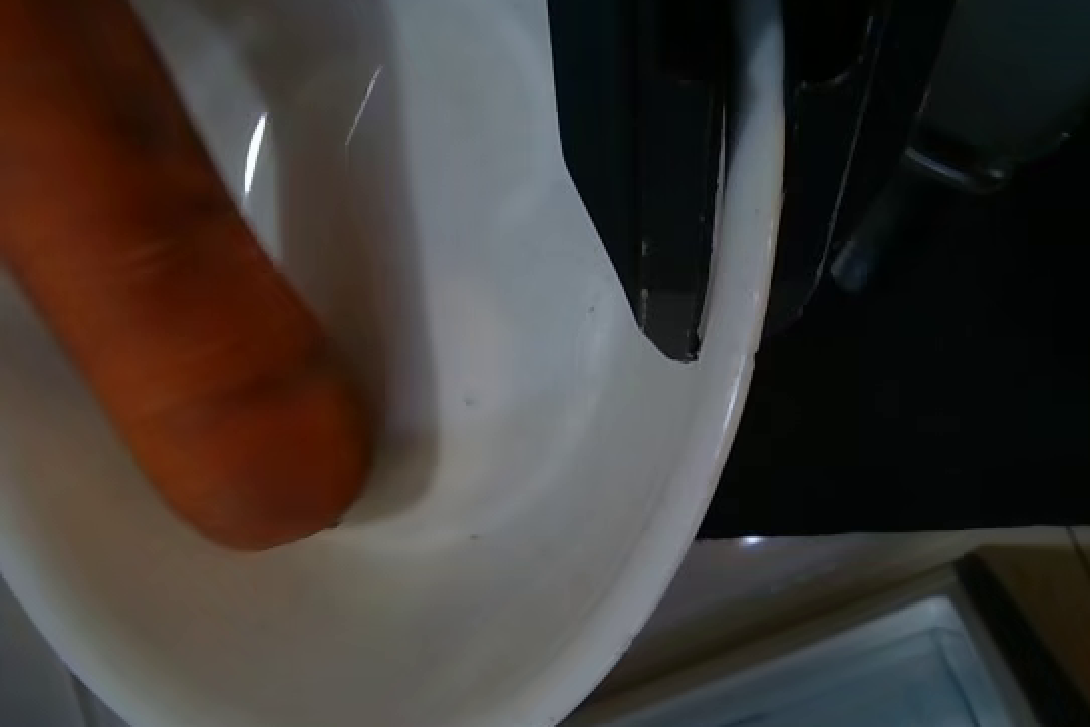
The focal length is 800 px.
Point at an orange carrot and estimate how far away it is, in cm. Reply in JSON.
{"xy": [181, 332], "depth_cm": 12.2}
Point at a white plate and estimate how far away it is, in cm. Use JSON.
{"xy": [504, 557], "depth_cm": 12.6}
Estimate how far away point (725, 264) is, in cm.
7.4
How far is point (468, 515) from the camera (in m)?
0.136
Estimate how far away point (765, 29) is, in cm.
6.4
